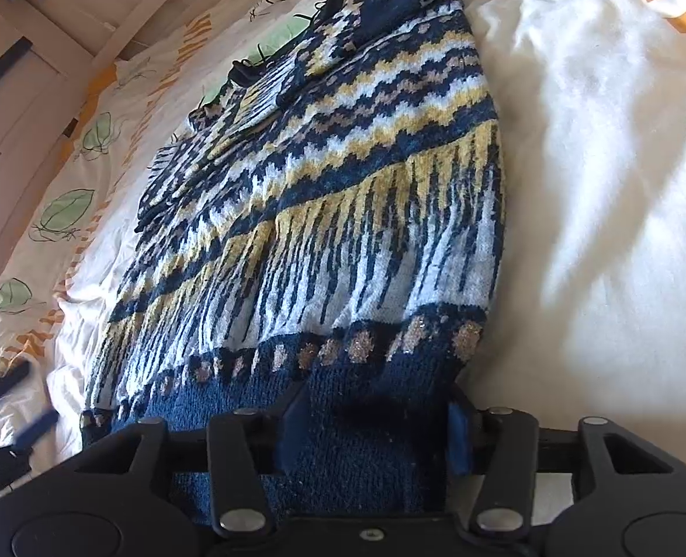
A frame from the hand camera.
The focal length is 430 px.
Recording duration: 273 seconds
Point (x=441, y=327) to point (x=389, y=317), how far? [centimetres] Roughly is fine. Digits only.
3

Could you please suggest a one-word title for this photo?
Knitwear

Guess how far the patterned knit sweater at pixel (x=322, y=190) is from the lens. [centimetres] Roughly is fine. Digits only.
23

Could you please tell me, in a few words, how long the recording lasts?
273 seconds

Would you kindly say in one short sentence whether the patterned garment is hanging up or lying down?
It is lying down on the sheet.

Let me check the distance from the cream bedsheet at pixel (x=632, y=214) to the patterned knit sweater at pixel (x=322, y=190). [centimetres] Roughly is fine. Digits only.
16

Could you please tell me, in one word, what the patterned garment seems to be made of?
Yarn

